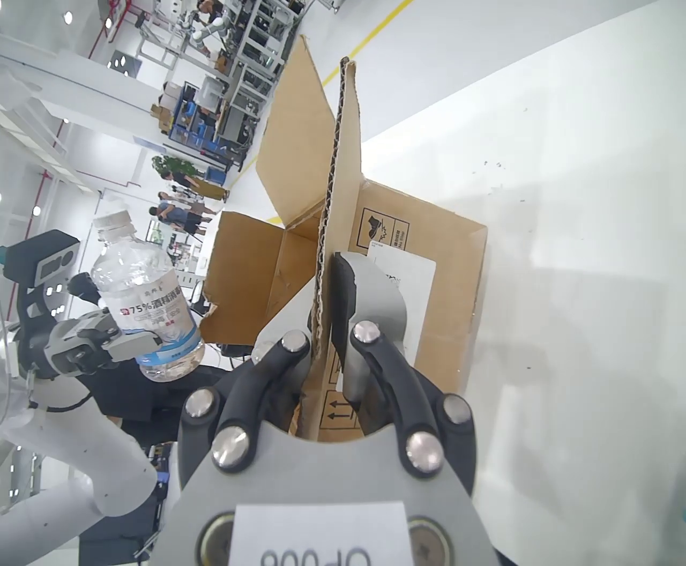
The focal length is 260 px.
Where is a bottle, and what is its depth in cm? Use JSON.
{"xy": [134, 276], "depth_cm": 24.2}
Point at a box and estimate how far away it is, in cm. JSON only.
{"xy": [329, 209], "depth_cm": 11.7}
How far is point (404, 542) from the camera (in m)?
0.044
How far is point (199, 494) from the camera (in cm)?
5.1
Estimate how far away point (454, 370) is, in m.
0.236
